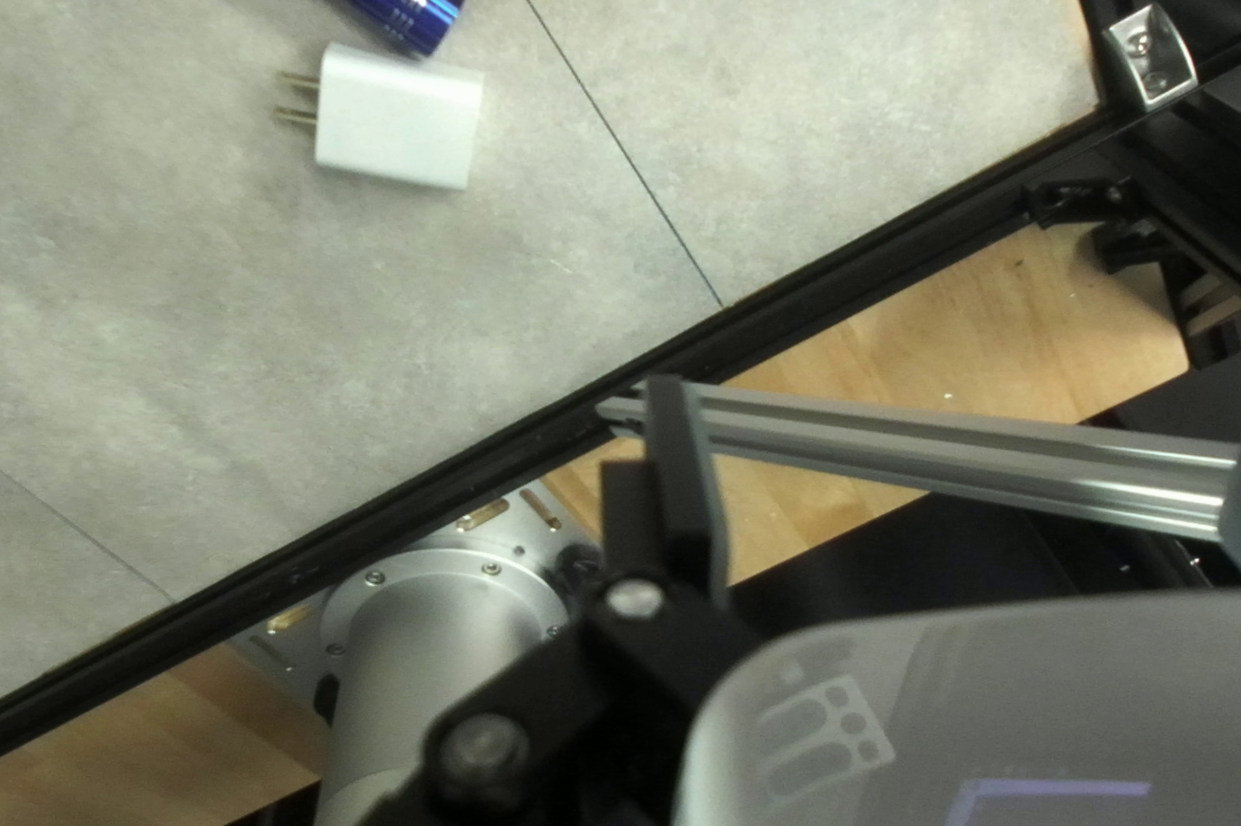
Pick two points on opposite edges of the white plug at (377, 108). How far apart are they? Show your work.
Real size ≈ 3.9 cm
Endpoints: (365, 173), (387, 57)
Size in pixels = sqrt((387 - 365)^2 + (173 - 57)^2) = 118 px
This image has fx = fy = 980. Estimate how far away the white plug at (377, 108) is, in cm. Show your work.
Depth = focal length * real size / size in pixels = 980 * 3.9 / 118 = 32.4 cm
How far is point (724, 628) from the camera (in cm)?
10.1
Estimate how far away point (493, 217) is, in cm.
37.5
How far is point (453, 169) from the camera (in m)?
0.336
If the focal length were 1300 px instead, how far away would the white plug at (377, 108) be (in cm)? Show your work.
Depth = focal length * real size / size in pixels = 1300 * 3.9 / 118 = 43.0 cm
